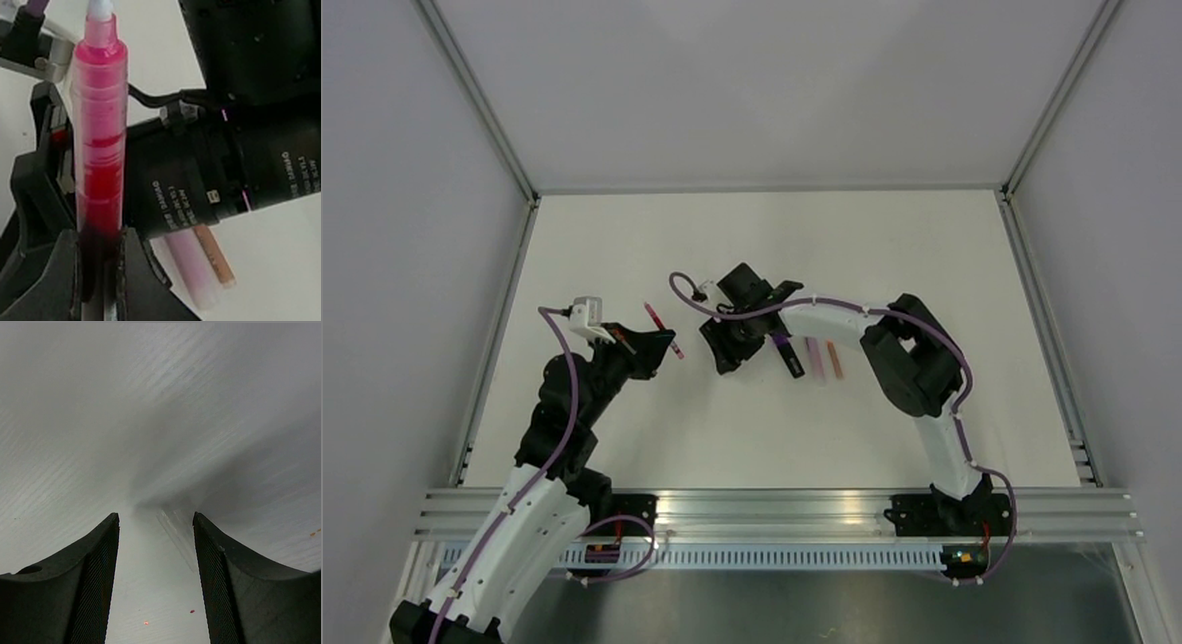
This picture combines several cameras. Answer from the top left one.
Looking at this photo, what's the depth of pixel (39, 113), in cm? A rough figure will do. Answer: About 30 centimeters from the camera.
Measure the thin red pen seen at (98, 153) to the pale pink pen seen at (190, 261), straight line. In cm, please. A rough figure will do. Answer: Estimated: 35 centimeters.
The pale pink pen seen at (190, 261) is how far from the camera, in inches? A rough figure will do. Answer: Estimated at 18 inches.
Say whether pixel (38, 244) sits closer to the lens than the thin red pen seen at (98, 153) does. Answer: no
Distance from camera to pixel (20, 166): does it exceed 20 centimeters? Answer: yes
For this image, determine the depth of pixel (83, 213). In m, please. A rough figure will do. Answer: Its depth is about 0.12 meters.
